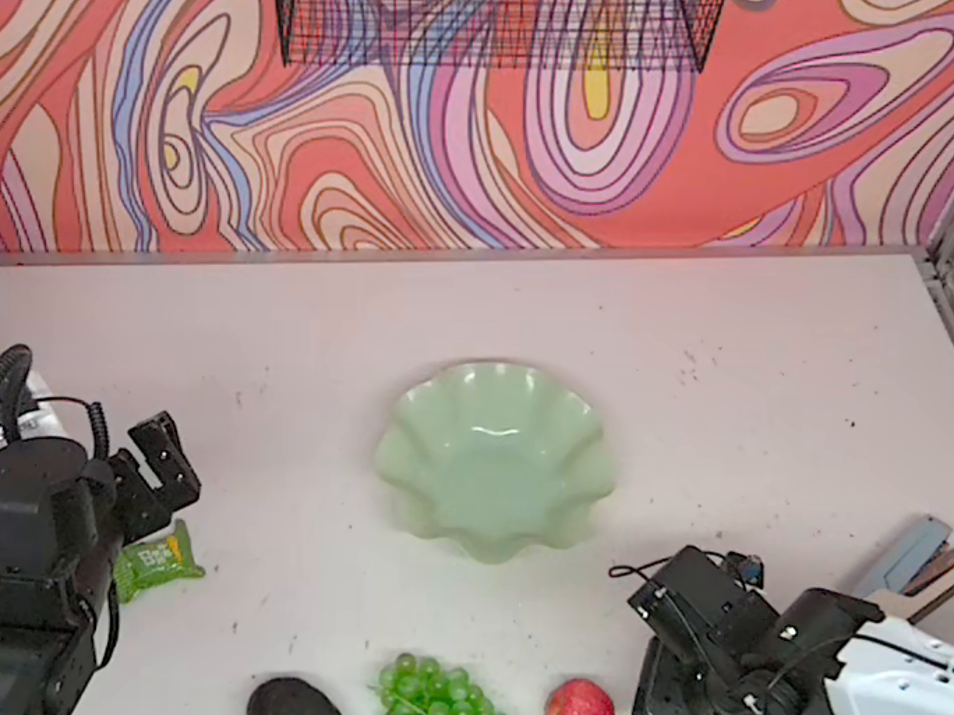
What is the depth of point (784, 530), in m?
1.007
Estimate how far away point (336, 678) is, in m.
0.900
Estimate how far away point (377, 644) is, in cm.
92.6
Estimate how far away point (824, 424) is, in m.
1.083
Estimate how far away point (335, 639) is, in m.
0.927
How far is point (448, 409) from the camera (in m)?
1.045
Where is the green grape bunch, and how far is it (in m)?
(435, 707), 0.828 m
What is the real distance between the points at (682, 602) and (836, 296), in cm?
66.6
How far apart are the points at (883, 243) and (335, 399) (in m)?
0.730
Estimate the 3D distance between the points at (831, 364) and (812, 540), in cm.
23.8
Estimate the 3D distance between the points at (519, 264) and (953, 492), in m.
0.540
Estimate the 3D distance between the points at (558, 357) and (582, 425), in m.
0.127
